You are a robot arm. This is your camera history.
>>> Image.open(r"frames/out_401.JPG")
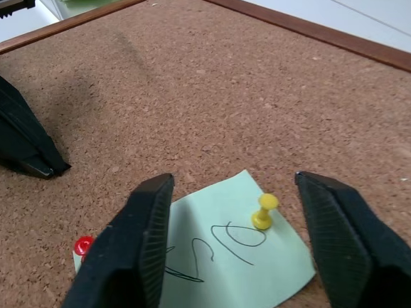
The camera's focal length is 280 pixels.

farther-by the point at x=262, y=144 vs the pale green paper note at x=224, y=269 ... 3.7 cm
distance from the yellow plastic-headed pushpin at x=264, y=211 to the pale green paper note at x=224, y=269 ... 2.5 cm
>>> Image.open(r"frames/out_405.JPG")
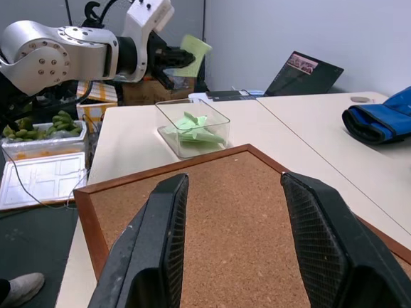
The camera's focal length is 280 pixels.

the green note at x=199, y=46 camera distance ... 41.2 cm
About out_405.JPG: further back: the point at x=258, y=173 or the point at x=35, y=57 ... the point at x=258, y=173
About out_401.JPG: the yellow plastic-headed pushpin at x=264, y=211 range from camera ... 9.9 cm
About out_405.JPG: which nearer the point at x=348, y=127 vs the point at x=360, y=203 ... the point at x=360, y=203
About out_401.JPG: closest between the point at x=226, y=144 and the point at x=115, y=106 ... the point at x=226, y=144
